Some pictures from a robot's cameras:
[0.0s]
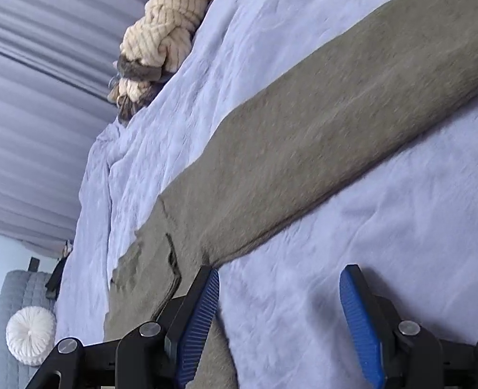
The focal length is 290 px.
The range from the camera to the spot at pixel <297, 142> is eighteen centimetres.
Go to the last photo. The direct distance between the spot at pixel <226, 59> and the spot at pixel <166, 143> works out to seventeen centimetres.
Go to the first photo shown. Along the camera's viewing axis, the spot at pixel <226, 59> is thirty-four centimetres out.
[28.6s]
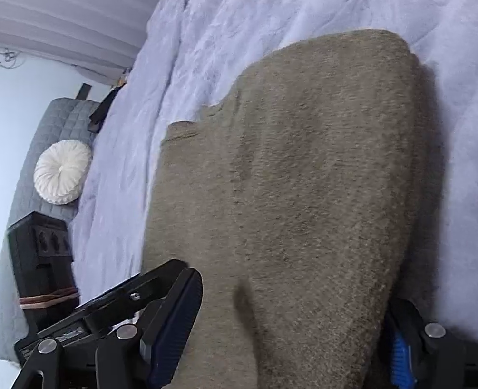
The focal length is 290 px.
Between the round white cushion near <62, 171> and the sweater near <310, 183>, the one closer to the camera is the sweater.
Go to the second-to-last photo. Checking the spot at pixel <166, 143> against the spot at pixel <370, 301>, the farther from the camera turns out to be the spot at pixel <166, 143>.
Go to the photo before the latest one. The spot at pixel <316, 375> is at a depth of twelve centimetres.
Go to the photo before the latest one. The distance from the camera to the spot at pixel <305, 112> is nineteen centimetres.
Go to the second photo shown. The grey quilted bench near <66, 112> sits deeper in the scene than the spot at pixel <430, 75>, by one hundred fifty-six centimetres.
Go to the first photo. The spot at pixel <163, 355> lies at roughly seven centimetres from the camera.
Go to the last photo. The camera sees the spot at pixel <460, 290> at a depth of seven centimetres.
